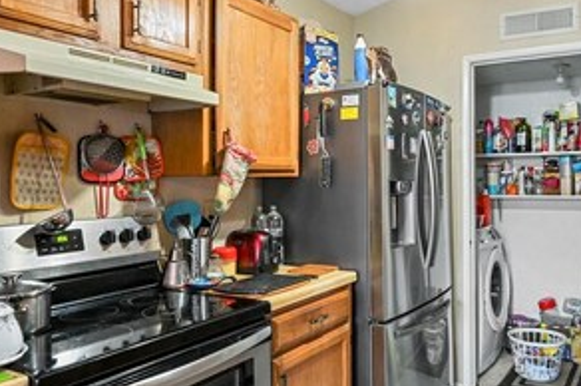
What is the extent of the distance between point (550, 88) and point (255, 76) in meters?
2.47

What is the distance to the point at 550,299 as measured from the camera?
3698 millimetres

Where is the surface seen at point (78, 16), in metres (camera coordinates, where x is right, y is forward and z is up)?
(-0.62, 1.73, 0.53)

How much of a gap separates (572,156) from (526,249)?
79 centimetres

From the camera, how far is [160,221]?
231 centimetres

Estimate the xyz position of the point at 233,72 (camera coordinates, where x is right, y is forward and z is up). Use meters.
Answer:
(-0.21, 2.20, 0.48)

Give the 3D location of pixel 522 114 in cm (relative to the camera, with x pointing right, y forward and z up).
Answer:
(175, 384, 59)

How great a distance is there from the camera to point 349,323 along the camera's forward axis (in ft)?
7.81

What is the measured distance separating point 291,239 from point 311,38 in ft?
3.31

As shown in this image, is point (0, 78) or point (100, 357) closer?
point (100, 357)

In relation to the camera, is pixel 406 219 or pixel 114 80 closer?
pixel 114 80

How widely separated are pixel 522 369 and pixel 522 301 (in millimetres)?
697

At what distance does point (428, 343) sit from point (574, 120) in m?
1.91

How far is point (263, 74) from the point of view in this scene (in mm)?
2340

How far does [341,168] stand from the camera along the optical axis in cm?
244

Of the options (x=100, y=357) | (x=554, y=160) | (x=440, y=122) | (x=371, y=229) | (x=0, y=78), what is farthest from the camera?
(x=554, y=160)

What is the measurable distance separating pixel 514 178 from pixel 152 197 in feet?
8.63

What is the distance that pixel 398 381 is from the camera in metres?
2.45

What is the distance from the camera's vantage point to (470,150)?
3159 millimetres

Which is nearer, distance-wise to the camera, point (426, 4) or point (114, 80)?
point (114, 80)

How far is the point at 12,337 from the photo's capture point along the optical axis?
1316 millimetres

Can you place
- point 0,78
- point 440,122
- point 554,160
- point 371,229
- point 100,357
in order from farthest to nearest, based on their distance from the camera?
point 554,160
point 440,122
point 371,229
point 0,78
point 100,357

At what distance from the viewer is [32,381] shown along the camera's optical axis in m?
1.25
